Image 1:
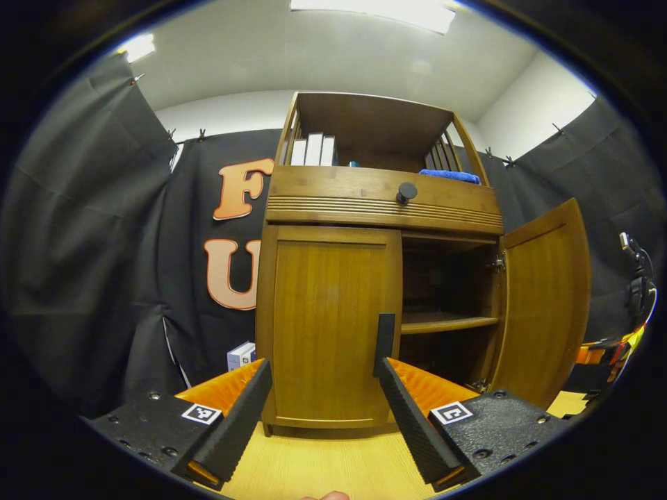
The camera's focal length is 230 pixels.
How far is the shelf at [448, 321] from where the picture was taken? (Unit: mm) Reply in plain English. Looking through the camera, the shelf at [448, 321] is about 453 mm away.
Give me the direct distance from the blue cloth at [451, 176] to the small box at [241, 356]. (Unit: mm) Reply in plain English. A straight line from the blue cloth at [451, 176] to the small box at [241, 356] would be 751 mm long.
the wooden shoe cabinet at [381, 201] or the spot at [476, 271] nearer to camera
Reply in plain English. The wooden shoe cabinet at [381, 201] and the spot at [476, 271] differ in depth, and the closer of them is the wooden shoe cabinet at [381, 201].
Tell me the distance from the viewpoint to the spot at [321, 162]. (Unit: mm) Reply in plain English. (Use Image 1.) Relative to the camera, the spot at [321, 162] sits at a depth of 542 mm.
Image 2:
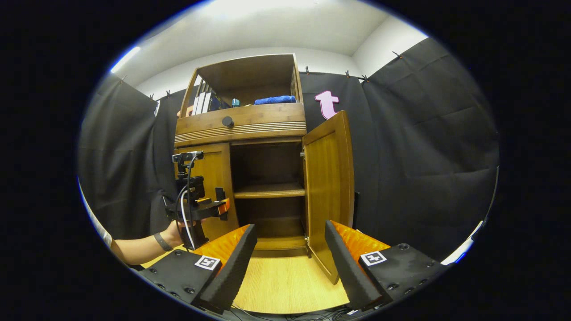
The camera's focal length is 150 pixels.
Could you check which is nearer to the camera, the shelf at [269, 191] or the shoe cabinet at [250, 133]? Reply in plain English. Checking the shelf at [269, 191] against the shoe cabinet at [250, 133], the one with less depth is the shoe cabinet.
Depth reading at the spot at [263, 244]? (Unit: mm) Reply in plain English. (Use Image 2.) The distance from the camera to the spot at [263, 244] is 695 mm.
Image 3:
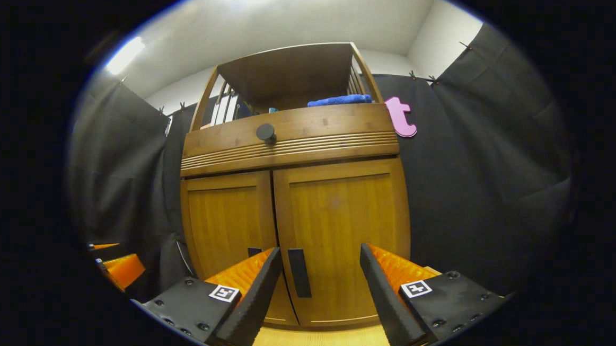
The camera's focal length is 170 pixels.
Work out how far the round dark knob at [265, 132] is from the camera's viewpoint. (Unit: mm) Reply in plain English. The camera depth at the round dark knob at [265, 132] is 352 mm.
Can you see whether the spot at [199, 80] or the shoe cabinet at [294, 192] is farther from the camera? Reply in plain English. Checking the spot at [199, 80] against the shoe cabinet at [294, 192], the farther from the camera turns out to be the spot at [199, 80].
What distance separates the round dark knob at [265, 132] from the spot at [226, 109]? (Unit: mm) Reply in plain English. As the crow flies, the round dark knob at [265, 132] to the spot at [226, 109] is 423 mm.
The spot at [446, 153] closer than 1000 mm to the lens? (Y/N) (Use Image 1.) Y
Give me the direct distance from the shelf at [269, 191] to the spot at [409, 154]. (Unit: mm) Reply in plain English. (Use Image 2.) The shelf at [269, 191] and the spot at [409, 154] sit about 1099 mm from each other.
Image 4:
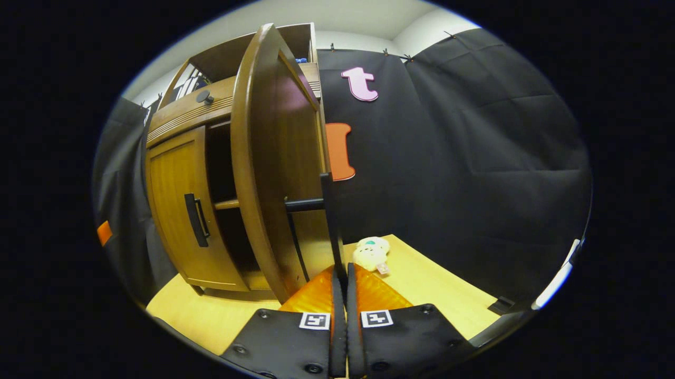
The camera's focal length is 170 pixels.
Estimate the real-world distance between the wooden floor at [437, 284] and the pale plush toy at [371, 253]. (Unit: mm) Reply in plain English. As the crow flies, the wooden floor at [437, 284] to the pale plush toy at [371, 253] is 293 mm.
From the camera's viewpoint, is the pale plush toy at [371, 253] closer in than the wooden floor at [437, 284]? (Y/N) N
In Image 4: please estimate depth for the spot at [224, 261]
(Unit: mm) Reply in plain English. The spot at [224, 261] is at a depth of 345 mm.
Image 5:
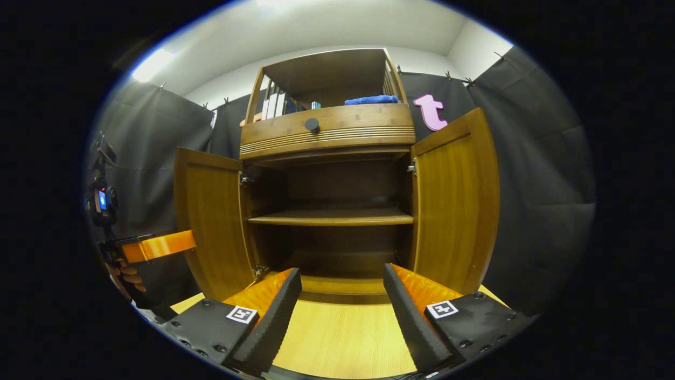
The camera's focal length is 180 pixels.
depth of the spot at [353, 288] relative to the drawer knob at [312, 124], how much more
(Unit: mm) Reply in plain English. Relative to the camera, the spot at [353, 288] is deeper than the drawer knob at [312, 124] by 159 mm.
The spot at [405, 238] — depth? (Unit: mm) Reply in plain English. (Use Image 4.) The distance from the camera to the spot at [405, 238] is 1040 mm.
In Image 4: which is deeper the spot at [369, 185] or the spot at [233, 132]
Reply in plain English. Between the spot at [369, 185] and the spot at [233, 132], the object deeper in the scene is the spot at [369, 185].
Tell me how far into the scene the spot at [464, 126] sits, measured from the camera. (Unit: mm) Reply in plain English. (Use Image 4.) The spot at [464, 126] appears at a camera distance of 759 mm.
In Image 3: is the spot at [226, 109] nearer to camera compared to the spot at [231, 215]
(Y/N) N
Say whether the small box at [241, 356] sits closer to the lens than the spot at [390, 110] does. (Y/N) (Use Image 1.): Y
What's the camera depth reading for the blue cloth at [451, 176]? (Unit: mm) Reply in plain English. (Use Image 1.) Measured from the camera, the blue cloth at [451, 176] is 488 mm away.
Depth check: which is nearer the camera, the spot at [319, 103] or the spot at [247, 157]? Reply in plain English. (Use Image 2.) Looking at the spot at [319, 103] and the spot at [247, 157], what sits nearer the lens is the spot at [247, 157].
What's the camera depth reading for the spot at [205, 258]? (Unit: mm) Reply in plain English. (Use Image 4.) The distance from the camera to the spot at [205, 258] is 331 mm.
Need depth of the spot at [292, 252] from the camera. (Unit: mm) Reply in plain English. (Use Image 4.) The spot at [292, 252] has a depth from the camera of 149 mm.
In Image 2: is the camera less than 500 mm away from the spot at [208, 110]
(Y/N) N
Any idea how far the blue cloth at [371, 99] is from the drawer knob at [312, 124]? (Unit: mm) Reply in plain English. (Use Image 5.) Measured in 3D, the distance from the blue cloth at [371, 99] to the drawer knob at [312, 124] is 260 mm.
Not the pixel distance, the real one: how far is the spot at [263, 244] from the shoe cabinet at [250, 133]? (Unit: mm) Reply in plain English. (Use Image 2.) Measured point to point, the spot at [263, 244] and the shoe cabinet at [250, 133] are 674 mm apart.
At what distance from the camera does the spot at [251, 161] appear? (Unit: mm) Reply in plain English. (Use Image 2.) The estimated depth of the spot at [251, 161] from the camera is 974 mm.
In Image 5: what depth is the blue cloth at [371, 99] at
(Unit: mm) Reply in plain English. The estimated depth of the blue cloth at [371, 99] from the camera is 545 mm.
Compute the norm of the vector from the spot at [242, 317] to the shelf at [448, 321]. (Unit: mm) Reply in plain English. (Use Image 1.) Measured point to point, the spot at [242, 317] and the shelf at [448, 321] are 708 mm apart.
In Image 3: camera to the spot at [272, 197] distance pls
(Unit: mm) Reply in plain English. The spot at [272, 197] lies at roughly 363 mm from the camera.
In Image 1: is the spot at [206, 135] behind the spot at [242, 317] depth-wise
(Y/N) Y
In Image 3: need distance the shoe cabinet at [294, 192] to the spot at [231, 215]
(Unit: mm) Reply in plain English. Measured in 3D, the distance from the shoe cabinet at [294, 192] to the spot at [231, 215] is 167 mm.
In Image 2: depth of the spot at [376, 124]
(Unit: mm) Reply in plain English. The camera's distance to the spot at [376, 124] comes out to 1135 mm.
